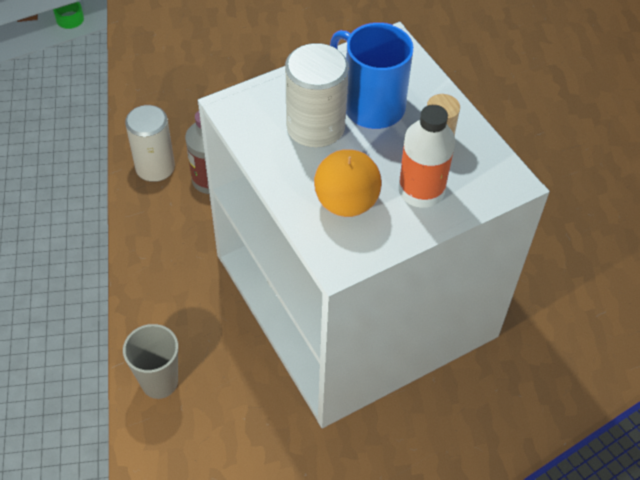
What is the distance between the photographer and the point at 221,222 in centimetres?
141.9

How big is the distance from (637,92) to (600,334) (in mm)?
527

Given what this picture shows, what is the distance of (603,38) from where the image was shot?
180.6cm

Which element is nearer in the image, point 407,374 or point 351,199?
point 351,199

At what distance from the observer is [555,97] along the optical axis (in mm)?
1715

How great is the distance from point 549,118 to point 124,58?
0.781 metres

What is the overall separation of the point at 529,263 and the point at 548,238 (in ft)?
0.202

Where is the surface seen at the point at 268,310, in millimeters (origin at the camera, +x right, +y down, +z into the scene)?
(-78, 107, 1434)

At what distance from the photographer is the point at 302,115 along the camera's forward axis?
112.3 cm

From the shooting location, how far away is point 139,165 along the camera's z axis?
61.29 inches

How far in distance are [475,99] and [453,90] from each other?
49.3 centimetres

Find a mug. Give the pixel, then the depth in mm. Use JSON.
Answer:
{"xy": [372, 86], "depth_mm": 1129}

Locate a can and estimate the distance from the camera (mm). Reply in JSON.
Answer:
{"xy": [316, 95], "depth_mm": 1090}

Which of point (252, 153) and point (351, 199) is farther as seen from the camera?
point (252, 153)

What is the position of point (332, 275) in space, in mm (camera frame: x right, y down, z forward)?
(14, 40, 1064)

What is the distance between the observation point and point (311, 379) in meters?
1.369

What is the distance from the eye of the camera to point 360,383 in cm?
128.7

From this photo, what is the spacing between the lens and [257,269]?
1.476 meters

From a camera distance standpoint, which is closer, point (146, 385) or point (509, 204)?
point (509, 204)
